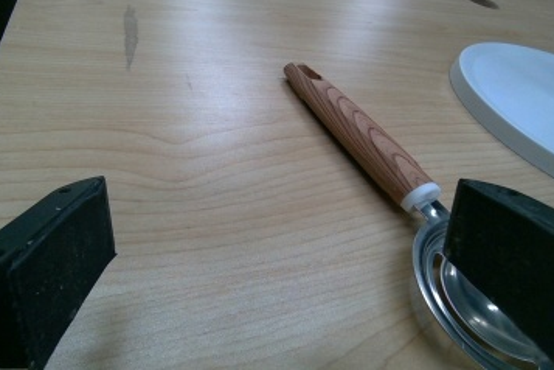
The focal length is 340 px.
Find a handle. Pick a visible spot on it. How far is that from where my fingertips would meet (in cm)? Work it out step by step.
Where the fingertips would meet: at (272, 205), depth ≈ 11.4 cm
Handle: at (393, 168), depth ≈ 15.8 cm
Ahead = object depth − fingertip depth = 15.8 − 11.4 = 4.4 cm
Right of the fingertips ≈ 6.1 cm
Down from the fingertips ≈ -1.4 cm
Straight-line distance = √(ahead² + right² + down²) = √(4.4² + 6.1² + (-1.4)²) = 7.7 cm
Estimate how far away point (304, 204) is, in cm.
15.6
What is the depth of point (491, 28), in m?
0.390
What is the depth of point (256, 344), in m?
0.112
